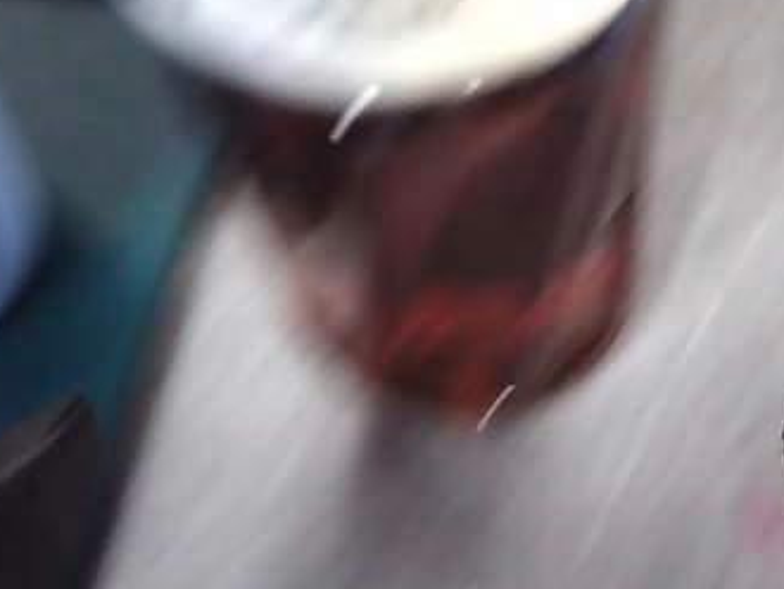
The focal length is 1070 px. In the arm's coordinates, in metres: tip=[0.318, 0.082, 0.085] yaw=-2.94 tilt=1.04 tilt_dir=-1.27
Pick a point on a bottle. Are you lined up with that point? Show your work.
Bottle: at (457, 222)
Going straight down, the gripper lands at: (498, 585)
Gap right in the picture ≈ 0.002 m
Gap up in the picture ≈ 0.021 m
Picture right, in the arm's axes = (cos(yaw), sin(yaw)) = (cos(-2.94), sin(-2.94)) = (-0.980, -0.200)
Picture up, in the arm's axes = (-sin(yaw), cos(yaw)) = (0.200, -0.980)
Move = gap right × picture right + gap up × picture up = 0.002 × (-0.980, -0.200) + 0.021 × (0.200, -0.980) = (0.002, -0.021) m
Goal = tip + move = (0.318, 0.082) + (0.002, -0.021) = (0.320, 0.061) m
Distance to move = √(0.002² + (-0.021)²) = 0.021 m
Lined up (within 0.02 m)? 0.021 ≥ 0.02, so no
